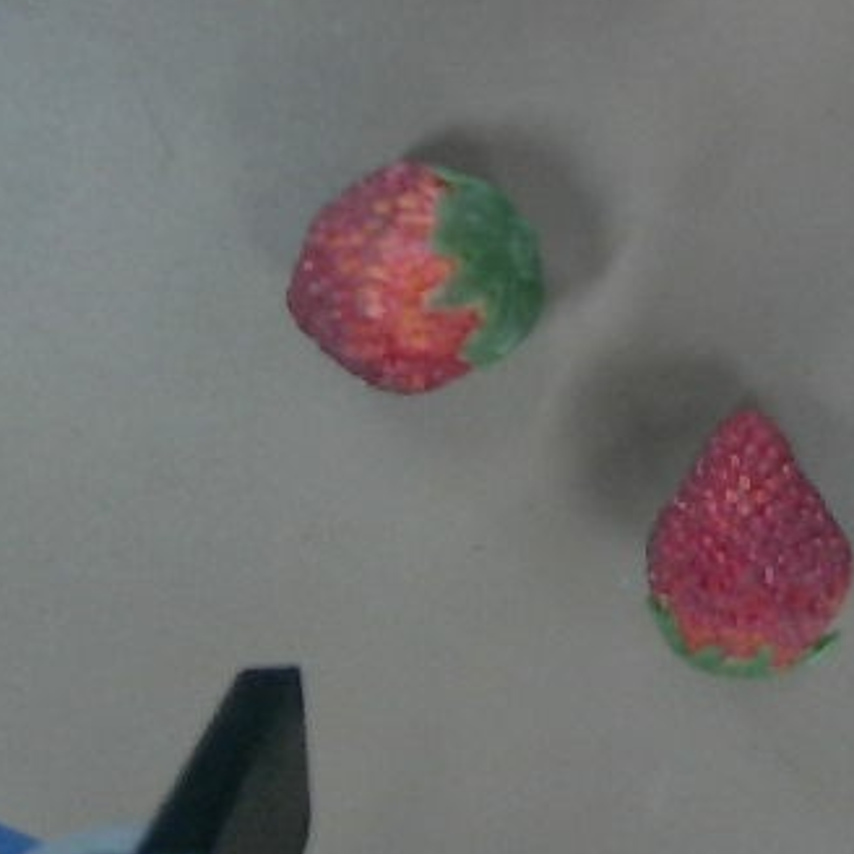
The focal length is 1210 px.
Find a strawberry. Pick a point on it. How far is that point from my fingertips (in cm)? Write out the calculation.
Where the fingertips would meet: pixel (666, 688), depth ≈ 16.0 cm
Strawberry: pixel (753, 561), depth ≈ 17.3 cm
Forward = object depth − fingertip depth = 17.3 − 16.0 = 1.3 cm
Right of the fingertips ≈ 1.3 cm
Down from the fingertips ≈ -1.4 cm
Distance = √(forward² + right² + down²) = √(1.3² + 1.3² + (-1.4)²) = 2.3 cm
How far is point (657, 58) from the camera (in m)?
0.17
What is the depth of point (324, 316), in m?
0.16
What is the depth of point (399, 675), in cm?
21.6
